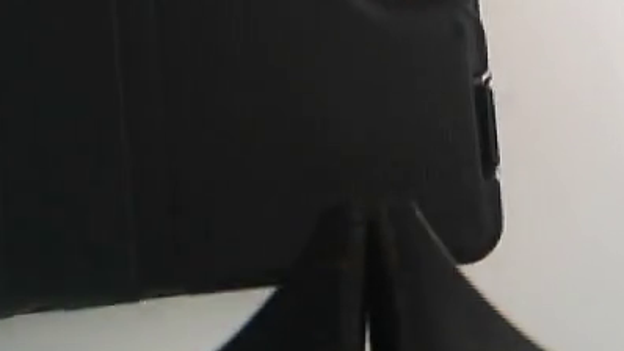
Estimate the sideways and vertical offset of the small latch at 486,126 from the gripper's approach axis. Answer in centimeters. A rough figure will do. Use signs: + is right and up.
(4, -2)
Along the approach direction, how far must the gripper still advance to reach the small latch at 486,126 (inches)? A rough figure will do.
4
